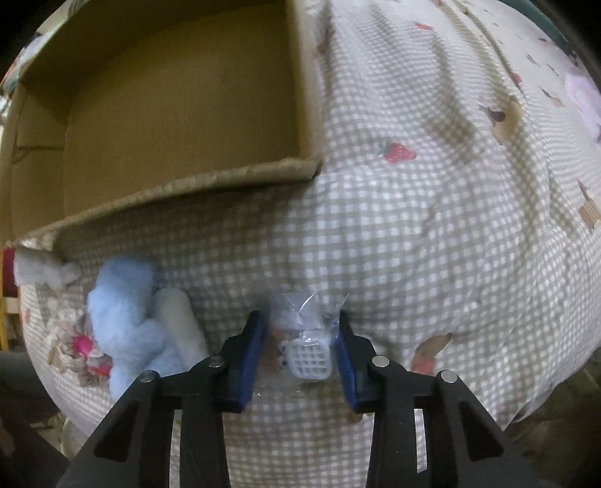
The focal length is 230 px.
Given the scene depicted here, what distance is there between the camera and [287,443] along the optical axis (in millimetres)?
88

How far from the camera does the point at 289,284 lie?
0.096 meters

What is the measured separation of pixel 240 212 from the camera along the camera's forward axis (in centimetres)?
9.9

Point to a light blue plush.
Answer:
[128,319]

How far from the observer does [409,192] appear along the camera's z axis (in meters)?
0.090

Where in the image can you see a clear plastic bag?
(306,338)

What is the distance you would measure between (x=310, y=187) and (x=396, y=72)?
0.127m

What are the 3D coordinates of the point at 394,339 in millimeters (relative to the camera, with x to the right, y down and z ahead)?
(42, 34, 91)

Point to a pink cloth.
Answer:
(586, 98)

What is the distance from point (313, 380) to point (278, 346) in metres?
0.023

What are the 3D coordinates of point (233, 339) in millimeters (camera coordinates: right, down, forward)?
(-25, 31, 84)

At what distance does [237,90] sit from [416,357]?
0.181 m

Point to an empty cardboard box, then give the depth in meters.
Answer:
[169,94], 0.114 meters

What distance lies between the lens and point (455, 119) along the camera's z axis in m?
0.112

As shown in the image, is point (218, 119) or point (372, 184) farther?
point (218, 119)

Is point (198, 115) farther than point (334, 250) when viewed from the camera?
Yes

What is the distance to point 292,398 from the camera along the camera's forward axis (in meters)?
0.095

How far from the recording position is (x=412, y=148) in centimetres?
10.5

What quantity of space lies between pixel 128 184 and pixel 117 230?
38mm

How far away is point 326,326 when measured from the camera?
89mm
